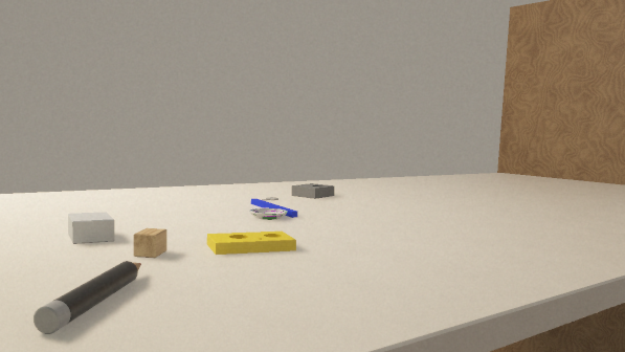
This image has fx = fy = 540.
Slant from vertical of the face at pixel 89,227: 0°
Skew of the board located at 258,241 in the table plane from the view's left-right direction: 22°
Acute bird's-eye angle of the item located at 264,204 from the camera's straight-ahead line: 32°
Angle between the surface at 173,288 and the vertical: 90°
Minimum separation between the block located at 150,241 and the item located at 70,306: 6 centimeters
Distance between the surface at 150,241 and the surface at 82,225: 11 centimeters
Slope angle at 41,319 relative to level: 90°
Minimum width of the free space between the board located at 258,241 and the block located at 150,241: 5 centimeters
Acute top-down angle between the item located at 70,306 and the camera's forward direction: 5°
